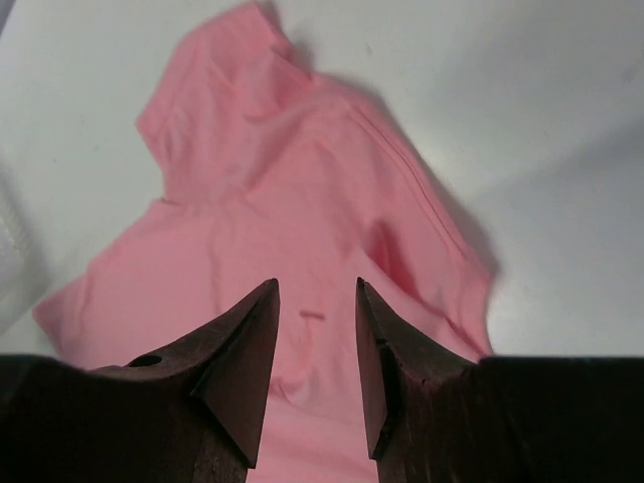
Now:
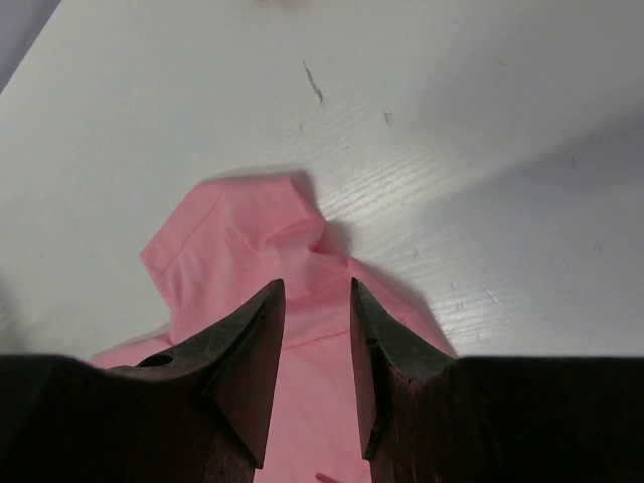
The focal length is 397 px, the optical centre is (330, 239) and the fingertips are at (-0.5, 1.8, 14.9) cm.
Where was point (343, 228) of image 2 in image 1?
[306, 45]
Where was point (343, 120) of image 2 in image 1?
out of view
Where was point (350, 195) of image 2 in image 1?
[310, 10]
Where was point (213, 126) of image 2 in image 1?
out of view
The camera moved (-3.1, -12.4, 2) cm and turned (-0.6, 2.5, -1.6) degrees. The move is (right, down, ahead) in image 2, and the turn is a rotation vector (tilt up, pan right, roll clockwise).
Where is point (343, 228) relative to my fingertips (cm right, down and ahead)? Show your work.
Same point in image 1: (306, 45)
Lens distortion: small
With the camera's turn undone = (306, 45) rotated by (0.6, -2.5, 1.6) degrees = (294, 38)
Parallax in y = 38 - 228 = -190 px
Pixels from centre = 38 - 239 = -201 px
Depth = (focal length * move down - pixels from centre * move ahead) / parallax = (397 * (-12.4) - (-201) * 2) / (-190) = (-4922.8 - (-402)) / (-190) = -4520.8 / (-190) = 23.8 cm
Right of the camera = (x - centre x) * depth / focal length = (343 - 330) * 23.8 / 397 = 0.8 cm
Down from the camera = (y - centre y) * depth / focal length = (228 - 239) * 23.8 / 397 = -0.7 cm
Offset = (right, down, depth) - fingertips = (0.8, -0.7, 23.8) - (-0.5, 1.8, 14.9) = (1.3, -2.5, 8.9) cm
Would the fingertips close on that exact spot? no
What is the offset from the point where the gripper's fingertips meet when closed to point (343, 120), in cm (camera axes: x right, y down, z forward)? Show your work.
Same point in image 1: out of view, so can't triangulate
Estimated depth: about 21.8 cm
Right of the camera = (x - centre x) * depth / focal length = (343 - 330) * 21.8 / 397 = 0.7 cm
Down from the camera = (y - centre y) * depth / focal length = (120 - 239) * 21.8 / 397 = -6.5 cm
Offset = (right, down, depth) - fingertips = (0.7, -6.5, 21.8) - (-0.5, 1.8, 14.9) = (1.2, -8.3, 6.9) cm
Would the fingertips close on that exact spot? no
